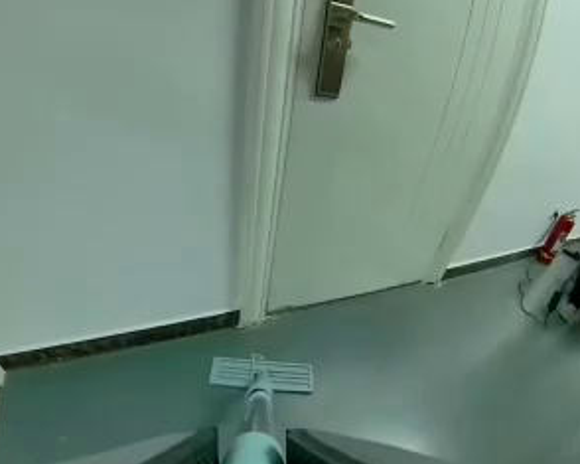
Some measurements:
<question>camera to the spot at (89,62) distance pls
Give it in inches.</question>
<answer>About 22.6 inches</answer>
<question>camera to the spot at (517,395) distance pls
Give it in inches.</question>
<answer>About 45.1 inches</answer>
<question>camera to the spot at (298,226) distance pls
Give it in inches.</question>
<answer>About 43.9 inches</answer>
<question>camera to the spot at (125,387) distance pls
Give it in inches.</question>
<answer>About 35.7 inches</answer>
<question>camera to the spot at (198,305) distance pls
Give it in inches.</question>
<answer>About 43.7 inches</answer>
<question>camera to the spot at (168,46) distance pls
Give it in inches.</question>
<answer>About 25.2 inches</answer>
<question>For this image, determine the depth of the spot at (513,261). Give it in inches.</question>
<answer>About 85.9 inches</answer>
